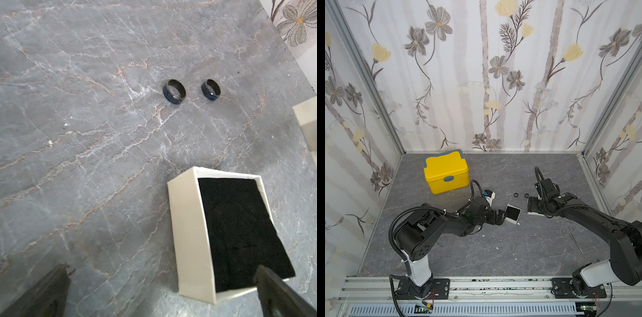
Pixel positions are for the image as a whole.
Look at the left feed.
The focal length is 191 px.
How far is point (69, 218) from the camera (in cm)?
10.8
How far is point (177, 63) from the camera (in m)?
0.205
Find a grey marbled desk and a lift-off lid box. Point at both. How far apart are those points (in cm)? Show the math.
Grey marbled desk: at (30, 146), depth ≈ 11.1 cm
Lift-off lid box: at (189, 234), depth ≈ 11.9 cm
Gap across the image ≈ 10.6 cm
Depth gap = 11.9 - 11.1 = 0.8 cm
Total distance = √(gap across the image² + depth gap²) = √(10.6² + 0.8²) = 10.6 cm
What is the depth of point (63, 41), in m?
0.144
